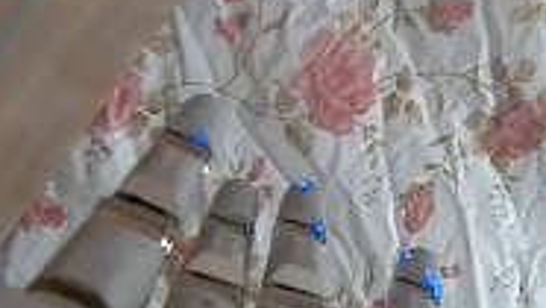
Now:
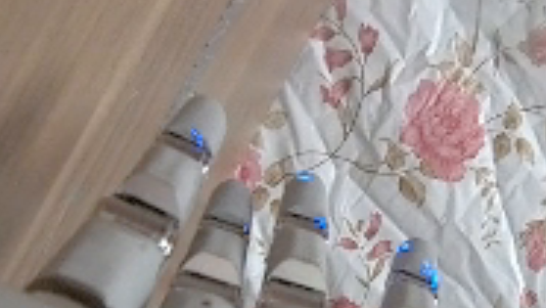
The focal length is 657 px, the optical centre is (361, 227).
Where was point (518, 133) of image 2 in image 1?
[409, 96]
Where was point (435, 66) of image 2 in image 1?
[335, 15]
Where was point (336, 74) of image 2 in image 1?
[231, 7]
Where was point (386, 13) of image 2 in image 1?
out of view
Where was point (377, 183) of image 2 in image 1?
[263, 125]
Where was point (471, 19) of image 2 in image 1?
out of view
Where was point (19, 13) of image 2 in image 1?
out of view
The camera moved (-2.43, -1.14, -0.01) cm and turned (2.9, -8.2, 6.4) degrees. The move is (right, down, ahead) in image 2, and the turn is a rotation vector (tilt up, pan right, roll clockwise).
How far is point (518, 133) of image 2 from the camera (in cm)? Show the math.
In image 1: (409, 96)
Lens distortion: small, but non-square pixels can throw off triangulation
Depth by eye ≈ 59.2 cm
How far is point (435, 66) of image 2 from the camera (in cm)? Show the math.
In image 1: (335, 15)
Lens distortion: small, but non-square pixels can throw off triangulation
Depth by eye ≈ 58.2 cm
